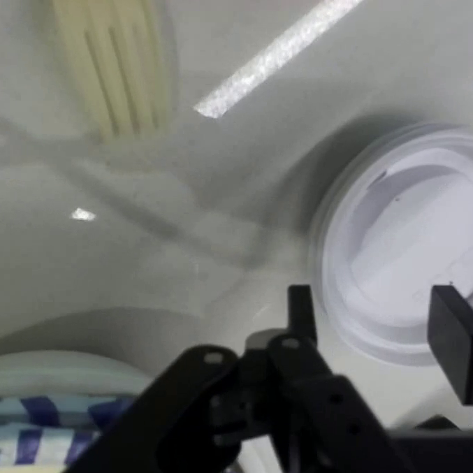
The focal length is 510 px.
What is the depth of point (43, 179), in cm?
15.9
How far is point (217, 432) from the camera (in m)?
0.12
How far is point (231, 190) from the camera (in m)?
0.18
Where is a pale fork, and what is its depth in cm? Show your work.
Position in the image: (117, 70)
Opposite edges: (72, 71), (167, 57)
Size in pixels = √((167 − 72)² + (71 − 57)²) = 96 px
Real size ≈ 2.8 cm
Depth = focal length × real size / size in pixels = 510 × 2.8 / 96 = 14.9 cm
